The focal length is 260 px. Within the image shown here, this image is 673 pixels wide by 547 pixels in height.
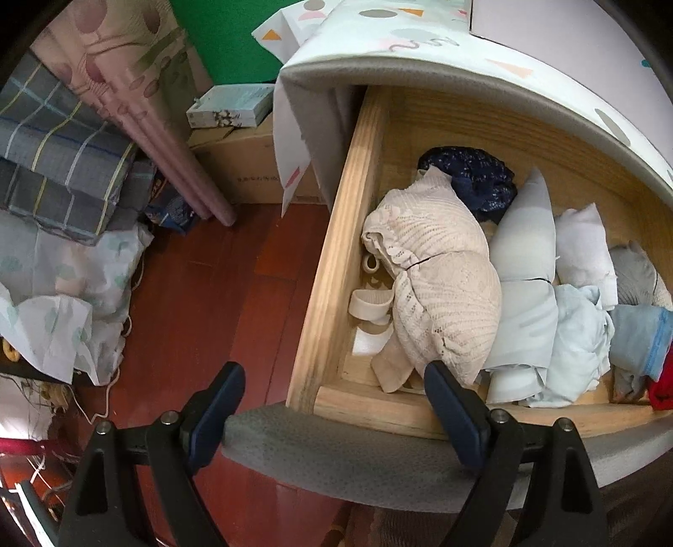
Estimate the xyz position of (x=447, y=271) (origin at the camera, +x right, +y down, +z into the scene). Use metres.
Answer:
(0.059, -0.010, 0.125)

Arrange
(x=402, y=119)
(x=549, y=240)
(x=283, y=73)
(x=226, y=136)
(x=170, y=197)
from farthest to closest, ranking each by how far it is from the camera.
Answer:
(x=170, y=197) > (x=226, y=136) > (x=402, y=119) > (x=549, y=240) > (x=283, y=73)

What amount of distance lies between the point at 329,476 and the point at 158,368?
70.7 centimetres

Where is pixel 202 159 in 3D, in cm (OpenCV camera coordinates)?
(-28.5, -28.8, 46.4)

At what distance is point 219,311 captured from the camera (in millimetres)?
579

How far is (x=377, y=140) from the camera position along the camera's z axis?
0.556ft

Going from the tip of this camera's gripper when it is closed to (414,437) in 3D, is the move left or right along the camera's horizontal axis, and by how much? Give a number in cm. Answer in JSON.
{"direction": "right", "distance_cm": 3.9}

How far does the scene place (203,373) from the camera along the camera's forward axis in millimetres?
544

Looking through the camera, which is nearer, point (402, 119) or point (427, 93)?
point (427, 93)

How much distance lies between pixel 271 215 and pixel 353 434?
1.989ft

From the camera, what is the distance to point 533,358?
0.117m

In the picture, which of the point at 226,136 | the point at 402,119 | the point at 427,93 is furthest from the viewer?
the point at 226,136

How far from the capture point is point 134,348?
606 millimetres

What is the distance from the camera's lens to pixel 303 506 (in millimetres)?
424

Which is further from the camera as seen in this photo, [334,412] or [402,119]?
[402,119]

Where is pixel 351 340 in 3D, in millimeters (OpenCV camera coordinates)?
(12, 31, 158)

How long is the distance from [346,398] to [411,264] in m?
0.077

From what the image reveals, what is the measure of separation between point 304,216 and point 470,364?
0.559m

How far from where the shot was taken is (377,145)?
175mm

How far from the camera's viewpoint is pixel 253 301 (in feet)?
1.870

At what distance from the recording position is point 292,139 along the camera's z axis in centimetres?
18.6

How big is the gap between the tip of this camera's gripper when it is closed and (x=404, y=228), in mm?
80

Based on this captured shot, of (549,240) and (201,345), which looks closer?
(549,240)

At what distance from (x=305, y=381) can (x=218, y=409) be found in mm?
48

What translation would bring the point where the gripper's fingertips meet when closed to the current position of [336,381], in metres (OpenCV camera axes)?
(0.003, 0.017, 0.010)

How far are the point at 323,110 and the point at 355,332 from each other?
0.144 metres

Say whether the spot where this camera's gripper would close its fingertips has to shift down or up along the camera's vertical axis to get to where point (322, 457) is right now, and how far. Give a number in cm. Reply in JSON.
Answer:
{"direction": "down", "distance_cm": 2.1}
